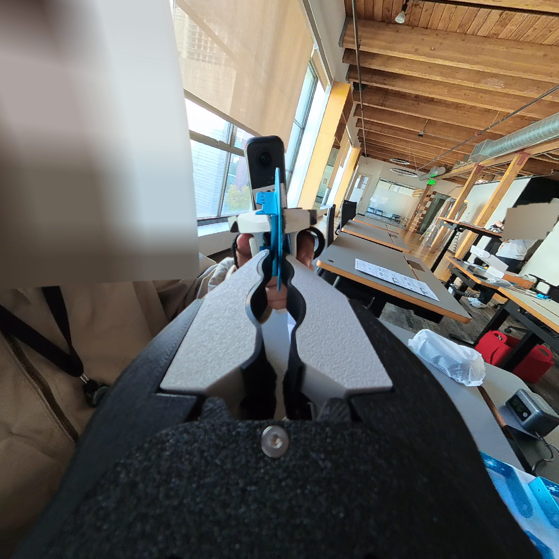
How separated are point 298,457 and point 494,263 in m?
3.525

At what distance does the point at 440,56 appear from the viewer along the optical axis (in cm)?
331.0

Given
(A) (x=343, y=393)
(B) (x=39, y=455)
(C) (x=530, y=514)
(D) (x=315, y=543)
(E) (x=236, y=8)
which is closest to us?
(D) (x=315, y=543)

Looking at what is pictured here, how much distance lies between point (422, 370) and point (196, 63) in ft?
7.764

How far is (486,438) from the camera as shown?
0.471 metres

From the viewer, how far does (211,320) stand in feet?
0.279

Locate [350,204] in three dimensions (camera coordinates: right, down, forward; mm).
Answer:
(1081, -1130, 3548)

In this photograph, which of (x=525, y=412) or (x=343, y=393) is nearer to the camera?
(x=343, y=393)

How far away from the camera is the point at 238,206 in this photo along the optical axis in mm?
3451

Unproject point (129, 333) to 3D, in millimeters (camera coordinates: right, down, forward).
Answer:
(-227, 81, 356)

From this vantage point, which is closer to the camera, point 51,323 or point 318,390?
point 318,390

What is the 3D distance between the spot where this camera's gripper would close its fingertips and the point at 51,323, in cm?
28.7

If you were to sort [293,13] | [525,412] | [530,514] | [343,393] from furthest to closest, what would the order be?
[293,13], [525,412], [530,514], [343,393]

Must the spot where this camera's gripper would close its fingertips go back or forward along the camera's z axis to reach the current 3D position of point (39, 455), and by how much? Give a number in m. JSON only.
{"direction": "forward", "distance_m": 0.096}

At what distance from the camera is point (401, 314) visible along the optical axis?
109.76 inches

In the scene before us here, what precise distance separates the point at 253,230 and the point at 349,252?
4.962 ft

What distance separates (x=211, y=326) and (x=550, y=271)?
7444mm

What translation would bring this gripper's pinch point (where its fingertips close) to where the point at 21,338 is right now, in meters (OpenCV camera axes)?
(-0.259, 0.074, 0.085)

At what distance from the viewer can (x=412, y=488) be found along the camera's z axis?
43 millimetres

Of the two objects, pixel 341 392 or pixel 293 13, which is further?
pixel 293 13

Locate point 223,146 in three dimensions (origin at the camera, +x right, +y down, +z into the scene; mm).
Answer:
(-614, -1457, 2570)

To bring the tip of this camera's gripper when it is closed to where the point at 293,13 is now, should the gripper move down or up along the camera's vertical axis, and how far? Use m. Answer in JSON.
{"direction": "up", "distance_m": 2.733}

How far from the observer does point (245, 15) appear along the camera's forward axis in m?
1.899

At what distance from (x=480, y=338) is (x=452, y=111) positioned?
486.3 centimetres

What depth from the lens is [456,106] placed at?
473.2 centimetres

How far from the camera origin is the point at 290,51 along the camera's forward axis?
267.1cm
